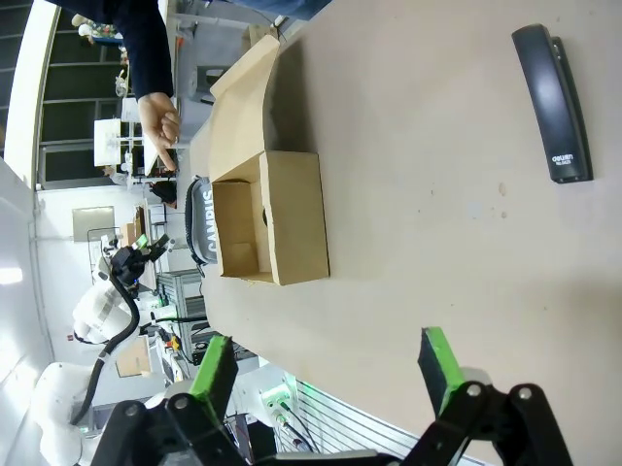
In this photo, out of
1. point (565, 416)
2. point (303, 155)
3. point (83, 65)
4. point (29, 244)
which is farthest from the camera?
point (83, 65)

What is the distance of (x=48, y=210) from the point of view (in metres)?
4.523

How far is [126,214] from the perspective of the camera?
5321 mm

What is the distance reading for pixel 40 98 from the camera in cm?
421.6

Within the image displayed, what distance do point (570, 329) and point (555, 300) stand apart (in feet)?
0.095

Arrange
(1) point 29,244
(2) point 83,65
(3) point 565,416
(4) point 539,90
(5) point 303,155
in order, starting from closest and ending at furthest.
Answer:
(4) point 539,90 → (3) point 565,416 → (5) point 303,155 → (1) point 29,244 → (2) point 83,65

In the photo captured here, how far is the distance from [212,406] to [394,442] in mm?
629

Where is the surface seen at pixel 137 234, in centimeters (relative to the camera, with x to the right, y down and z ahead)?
(-119.0, -3.2, 218.4)

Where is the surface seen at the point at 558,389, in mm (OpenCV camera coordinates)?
(216, 132, 232)

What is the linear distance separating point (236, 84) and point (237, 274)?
344mm

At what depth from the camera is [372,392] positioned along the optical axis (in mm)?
443

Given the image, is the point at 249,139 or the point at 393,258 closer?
the point at 393,258

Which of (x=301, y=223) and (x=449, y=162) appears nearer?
(x=449, y=162)

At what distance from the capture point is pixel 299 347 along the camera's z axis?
1.965 ft

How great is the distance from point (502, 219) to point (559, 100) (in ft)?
0.399

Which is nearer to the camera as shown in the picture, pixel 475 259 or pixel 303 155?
pixel 475 259

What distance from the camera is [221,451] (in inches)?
3.08

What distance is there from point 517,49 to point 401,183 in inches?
7.83

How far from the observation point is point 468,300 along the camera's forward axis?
0.313m

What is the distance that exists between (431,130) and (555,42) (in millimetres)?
156

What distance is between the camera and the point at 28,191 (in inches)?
161.75

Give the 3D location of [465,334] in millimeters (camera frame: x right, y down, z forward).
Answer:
(153, 95, 318)

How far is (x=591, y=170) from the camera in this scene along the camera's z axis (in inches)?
7.88
